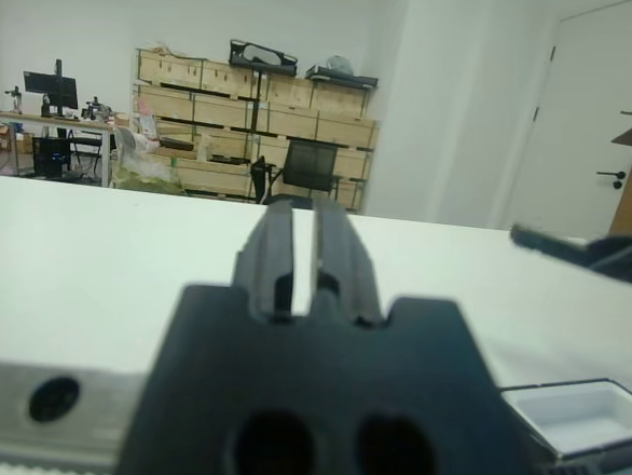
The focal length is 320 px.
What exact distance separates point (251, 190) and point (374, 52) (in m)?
1.67

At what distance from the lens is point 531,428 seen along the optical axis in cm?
17.8

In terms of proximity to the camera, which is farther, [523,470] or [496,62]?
[496,62]

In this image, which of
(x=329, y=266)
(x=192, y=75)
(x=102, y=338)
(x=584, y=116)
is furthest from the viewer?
(x=192, y=75)

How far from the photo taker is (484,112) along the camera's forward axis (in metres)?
2.55

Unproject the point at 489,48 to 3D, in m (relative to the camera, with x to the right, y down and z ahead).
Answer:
(1.297, -1.422, 2.423)

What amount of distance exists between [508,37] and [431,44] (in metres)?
0.56

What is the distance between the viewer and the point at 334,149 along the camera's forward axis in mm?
2535

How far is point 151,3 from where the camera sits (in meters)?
2.64

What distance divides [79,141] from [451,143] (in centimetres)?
381.9

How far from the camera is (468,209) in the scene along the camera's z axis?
108.21 inches

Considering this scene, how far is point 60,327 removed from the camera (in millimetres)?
214

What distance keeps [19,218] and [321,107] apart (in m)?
2.73

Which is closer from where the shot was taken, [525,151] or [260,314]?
[260,314]

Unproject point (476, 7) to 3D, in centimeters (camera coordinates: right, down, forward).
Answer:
(118.5, -170.7, 237.0)

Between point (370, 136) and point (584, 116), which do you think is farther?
point (370, 136)

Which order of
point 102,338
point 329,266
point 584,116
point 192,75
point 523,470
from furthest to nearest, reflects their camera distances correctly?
point 192,75 > point 584,116 > point 102,338 > point 329,266 > point 523,470

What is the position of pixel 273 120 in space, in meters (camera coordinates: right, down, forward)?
(-0.385, -1.058, 2.841)

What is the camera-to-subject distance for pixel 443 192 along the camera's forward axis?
8.968ft

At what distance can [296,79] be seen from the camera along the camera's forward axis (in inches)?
109.86

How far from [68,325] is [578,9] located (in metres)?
3.13

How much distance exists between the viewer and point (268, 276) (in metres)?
0.07

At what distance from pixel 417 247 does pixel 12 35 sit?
15.521ft
